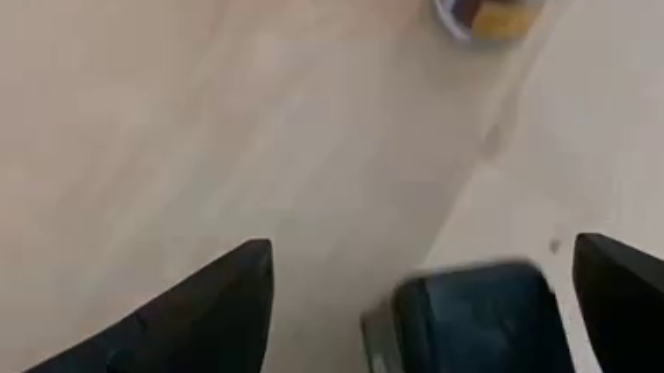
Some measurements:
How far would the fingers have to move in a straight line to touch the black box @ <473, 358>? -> 2.1cm
